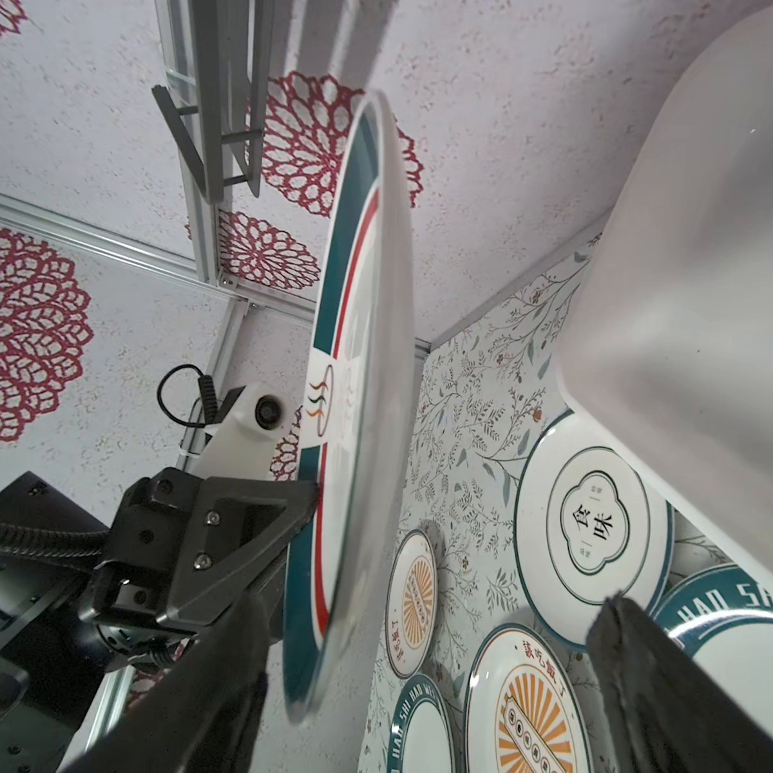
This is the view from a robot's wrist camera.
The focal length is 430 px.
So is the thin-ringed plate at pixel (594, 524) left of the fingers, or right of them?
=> right
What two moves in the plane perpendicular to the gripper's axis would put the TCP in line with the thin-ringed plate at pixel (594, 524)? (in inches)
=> right by 5.1 / down by 6.9
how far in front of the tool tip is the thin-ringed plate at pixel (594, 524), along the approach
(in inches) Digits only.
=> 8.3
